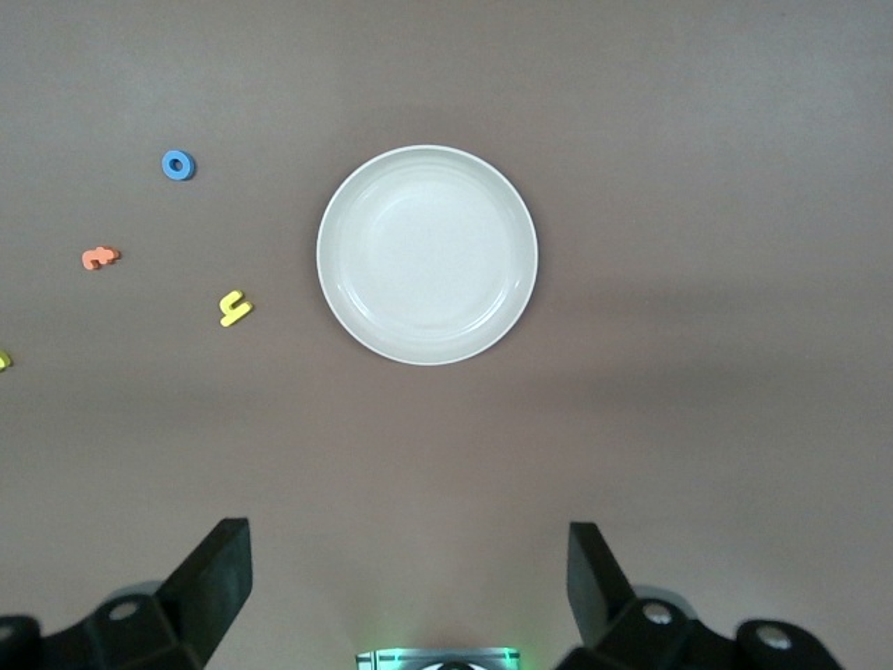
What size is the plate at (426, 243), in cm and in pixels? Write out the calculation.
Physical size ≈ 19.8 cm
Edge pixels: (426, 145), (426, 365)
Size in the image = 365 - 145 = 220 px
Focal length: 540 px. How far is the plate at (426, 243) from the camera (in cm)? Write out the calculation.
Distance from the camera = focal length * physical size / size in the image = 540 * 19.8 / 220 = 48.6 cm
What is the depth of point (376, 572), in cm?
61.2
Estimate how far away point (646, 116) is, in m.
0.474
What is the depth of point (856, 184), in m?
0.493
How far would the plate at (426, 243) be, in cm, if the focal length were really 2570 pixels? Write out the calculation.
Distance from the camera = focal length * physical size / size in the image = 2570 * 19.8 / 220 = 231.3 cm
